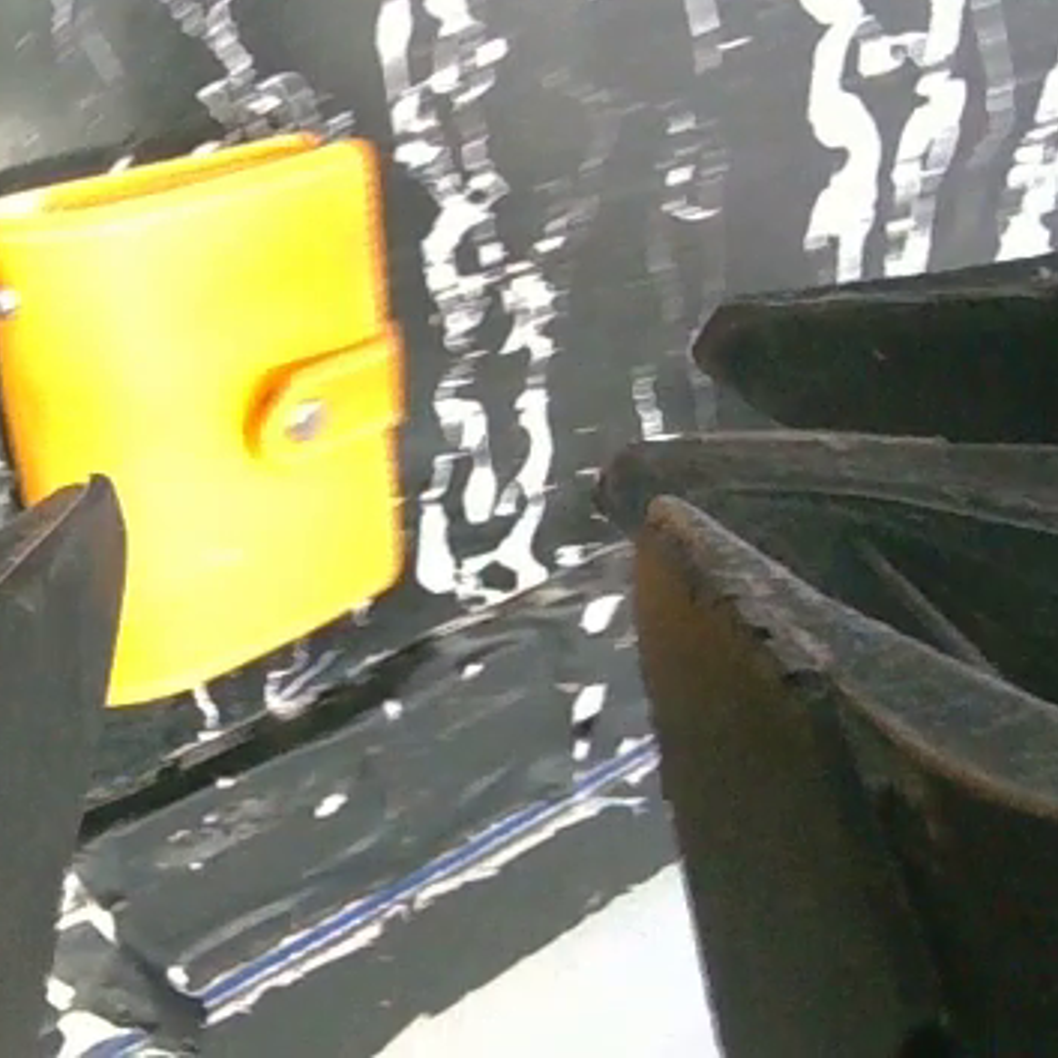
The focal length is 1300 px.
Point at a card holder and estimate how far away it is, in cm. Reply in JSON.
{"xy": [193, 346], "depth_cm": 24.5}
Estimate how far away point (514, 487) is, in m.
0.336
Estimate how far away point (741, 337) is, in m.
0.209
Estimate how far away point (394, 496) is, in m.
0.292
